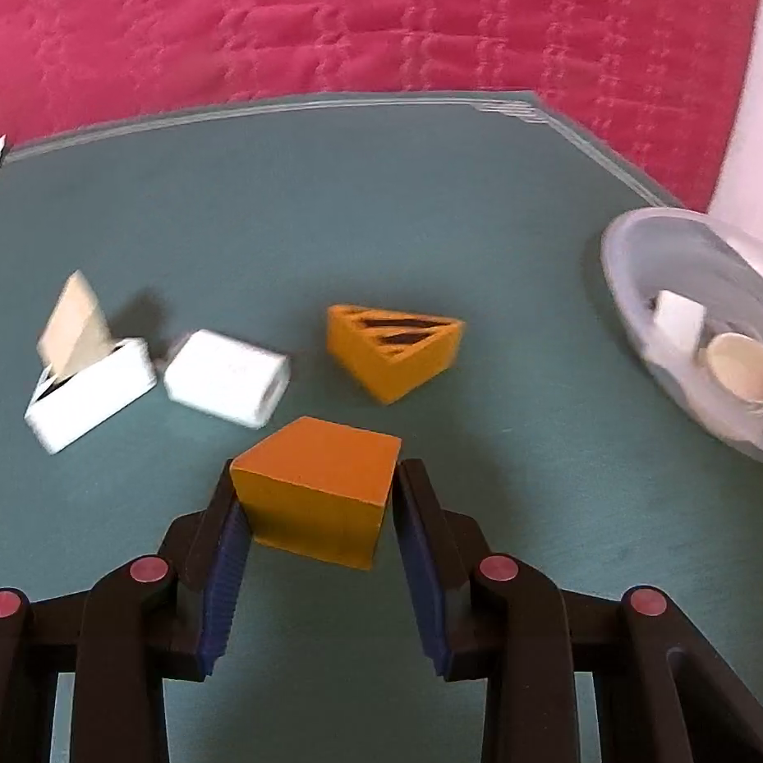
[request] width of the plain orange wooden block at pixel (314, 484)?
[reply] ~3.2 cm.
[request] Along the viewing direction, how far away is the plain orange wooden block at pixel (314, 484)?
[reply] ~9.8 cm.
